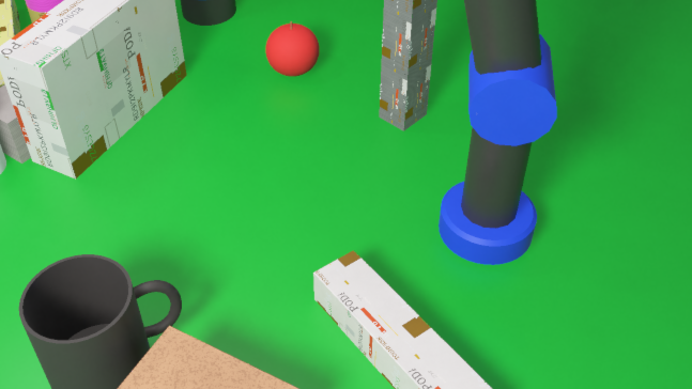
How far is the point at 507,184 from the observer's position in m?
0.749

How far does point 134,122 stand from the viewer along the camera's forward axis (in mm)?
949

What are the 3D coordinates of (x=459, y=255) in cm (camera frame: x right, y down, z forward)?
(11.1, 6.0, 80.5)

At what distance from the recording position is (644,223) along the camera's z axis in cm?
84.3

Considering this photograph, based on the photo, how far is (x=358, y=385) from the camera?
706 mm

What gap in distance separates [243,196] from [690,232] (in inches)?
18.02

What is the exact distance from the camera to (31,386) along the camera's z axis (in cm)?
70.1

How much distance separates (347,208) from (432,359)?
226 millimetres

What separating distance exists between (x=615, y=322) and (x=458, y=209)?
0.176 m

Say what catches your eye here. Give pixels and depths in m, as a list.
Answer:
- box (408, 42): 0.858 m

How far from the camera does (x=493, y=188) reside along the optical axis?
29.64 inches

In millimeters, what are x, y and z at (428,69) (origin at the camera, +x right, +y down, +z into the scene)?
(92, -140, 915)

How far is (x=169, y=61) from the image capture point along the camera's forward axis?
0.973 meters

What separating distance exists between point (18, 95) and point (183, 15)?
1.115ft

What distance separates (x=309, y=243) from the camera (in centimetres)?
82.1
